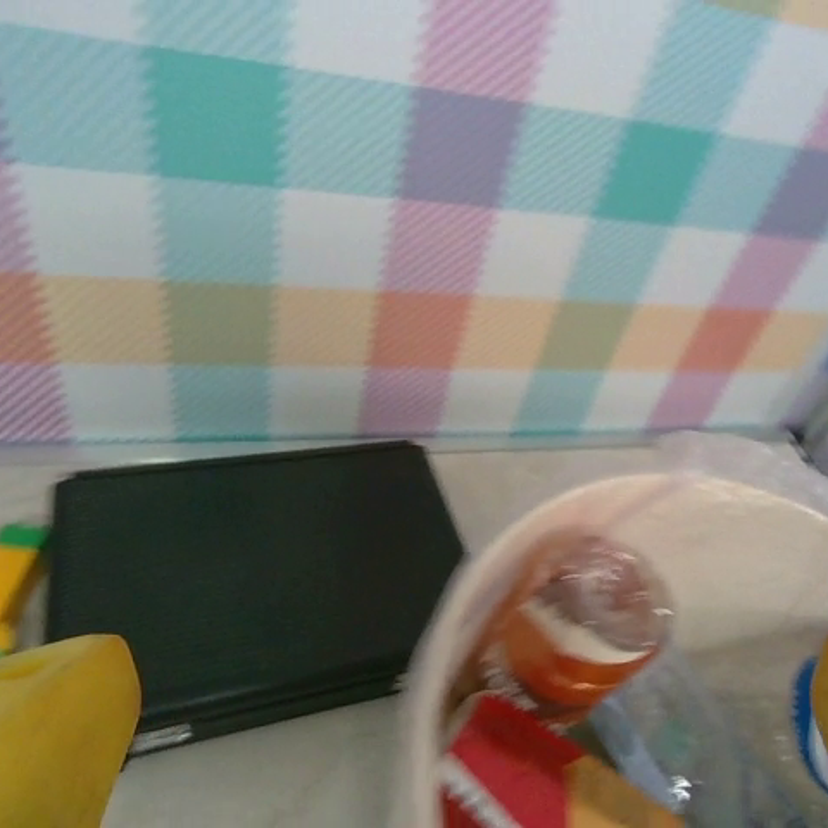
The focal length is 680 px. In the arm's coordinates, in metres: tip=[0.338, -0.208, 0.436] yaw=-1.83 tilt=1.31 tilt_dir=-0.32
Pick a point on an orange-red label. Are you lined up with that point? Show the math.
Orange-red label: pixel (558, 663)
Where the gripper would land, going straight down: below the image
Offset right in the image ≈ 0.072 m
Offset up in the image ≈ 0.090 m
Image right, in the arm's axes = (cos(yaw), sin(yaw)) = (cos(-1.83), sin(-1.83)) = (-0.256, -0.967)
Image up, in the arm's axes = (-sin(yaw), cos(yaw)) = (0.967, -0.256)
Move = offset right * image right + offset up * image up = 0.072 * (-0.256, -0.967) + 0.090 * (0.967, -0.256) = (0.069, -0.093) m
Goal = tip + move = (0.338, -0.208) + (0.069, -0.093) = (0.407, -0.301) m
Length of the move = sqrt(0.069^2 + (-0.093)^2) = 0.116 m
Lined up (within 0.02 m)? 0.116 >= 0.02, so no
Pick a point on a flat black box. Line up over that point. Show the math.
Flat black box: pixel (237, 570)
Where the gripper would land, going straight down: below the image
Offset right in the image ≈ -0.084 m
Offset up in the image ≈ 0.242 m
Image right, in the arm's axes = (cos(yaw), sin(yaw)) = (cos(-1.83), sin(-1.83)) = (-0.256, -0.967)
Image up, in the arm's axes = (-sin(yaw), cos(yaw)) = (0.967, -0.256)
Move = offset right * image right + offset up * image up = -0.084 * (-0.256, -0.967) + 0.242 * (0.967, -0.256) = (0.256, 0.019) m
Goal = tip + move = (0.338, -0.208) + (0.256, 0.019) = (0.594, -0.189) m
Length of the move = sqrt(0.256^2 + 0.019^2) = 0.257 m
Lined up to begin with (within 0.02 m)? 0.257 >= 0.02, so no
